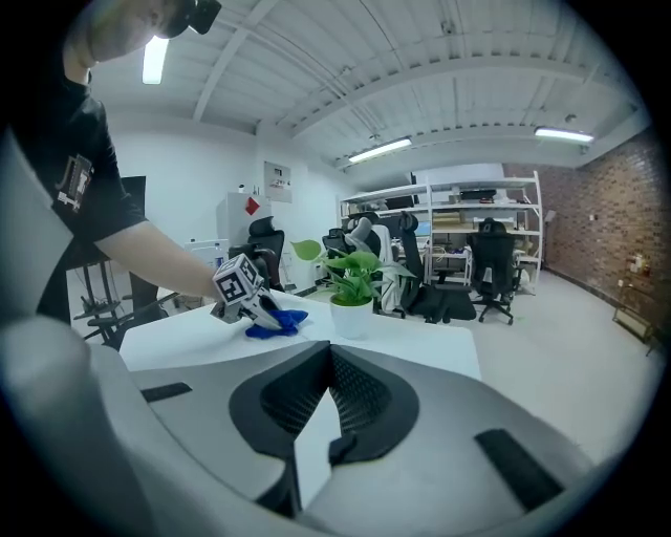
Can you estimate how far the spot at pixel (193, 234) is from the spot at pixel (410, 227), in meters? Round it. 2.26 meters.
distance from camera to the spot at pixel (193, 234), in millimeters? 1469 millimeters.
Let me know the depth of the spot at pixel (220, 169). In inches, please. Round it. 63 inches.
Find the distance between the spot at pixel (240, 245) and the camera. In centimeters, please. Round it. 44 centimeters.
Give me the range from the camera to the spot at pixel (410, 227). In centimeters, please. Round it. 112 centimeters.
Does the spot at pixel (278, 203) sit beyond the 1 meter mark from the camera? Yes.
